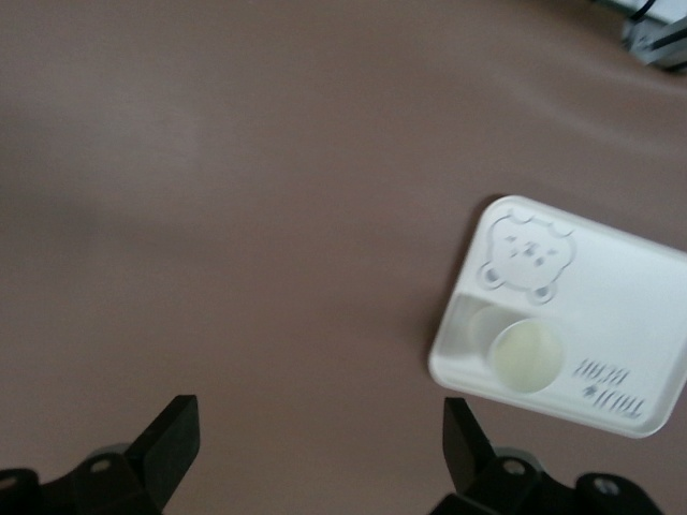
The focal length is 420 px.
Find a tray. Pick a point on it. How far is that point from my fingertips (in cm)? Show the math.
Where the fingertips would meet: pixel (320, 419), depth ≈ 16.4 cm
Tray: pixel (629, 310), depth ≈ 47.9 cm
Ahead = object depth − fingertip depth = 47.9 − 16.4 = 31.5 cm
Right of the fingertips ≈ 33.8 cm
Down from the fingertips ≈ -0.6 cm
Distance = √(ahead² + right² + down²) = √(31.5² + 33.8² + (-0.6)²) = 46.2 cm
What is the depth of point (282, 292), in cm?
44.5
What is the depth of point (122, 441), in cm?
46.1
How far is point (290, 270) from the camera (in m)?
0.441
